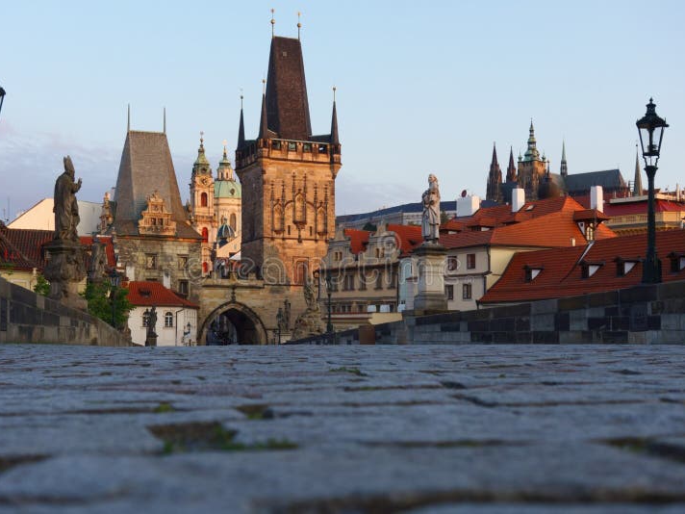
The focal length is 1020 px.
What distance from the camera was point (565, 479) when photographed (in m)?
1.89

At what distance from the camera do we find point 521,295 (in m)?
51.8

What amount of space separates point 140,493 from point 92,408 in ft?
6.39

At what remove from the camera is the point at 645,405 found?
359 centimetres

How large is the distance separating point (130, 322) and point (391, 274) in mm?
18683

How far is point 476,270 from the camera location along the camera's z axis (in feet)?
190

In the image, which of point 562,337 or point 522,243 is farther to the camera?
point 522,243

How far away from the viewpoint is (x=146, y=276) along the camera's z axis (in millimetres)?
78057

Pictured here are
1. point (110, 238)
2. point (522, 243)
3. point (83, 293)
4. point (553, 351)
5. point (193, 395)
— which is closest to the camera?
point (193, 395)

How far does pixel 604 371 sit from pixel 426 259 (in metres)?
21.9

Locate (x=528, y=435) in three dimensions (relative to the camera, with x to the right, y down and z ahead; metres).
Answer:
(0.49, 0.47, 2.68)

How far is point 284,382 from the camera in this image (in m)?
5.11

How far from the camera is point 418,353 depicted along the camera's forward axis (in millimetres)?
9862

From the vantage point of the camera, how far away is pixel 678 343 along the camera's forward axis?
1295 centimetres

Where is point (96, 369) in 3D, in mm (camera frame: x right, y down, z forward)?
(-1635, 746, 6737)

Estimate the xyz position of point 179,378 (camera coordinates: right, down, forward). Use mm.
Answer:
(-887, 662, 5516)

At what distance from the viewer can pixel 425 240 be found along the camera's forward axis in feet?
95.0

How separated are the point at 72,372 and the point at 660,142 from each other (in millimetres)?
12016

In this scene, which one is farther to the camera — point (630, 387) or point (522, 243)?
point (522, 243)

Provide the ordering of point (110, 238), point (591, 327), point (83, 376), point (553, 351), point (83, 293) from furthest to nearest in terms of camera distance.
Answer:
point (110, 238) → point (83, 293) → point (591, 327) → point (553, 351) → point (83, 376)

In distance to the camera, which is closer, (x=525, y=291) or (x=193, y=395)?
(x=193, y=395)

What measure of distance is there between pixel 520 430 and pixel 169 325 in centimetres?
7135

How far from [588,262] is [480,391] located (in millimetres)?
46303
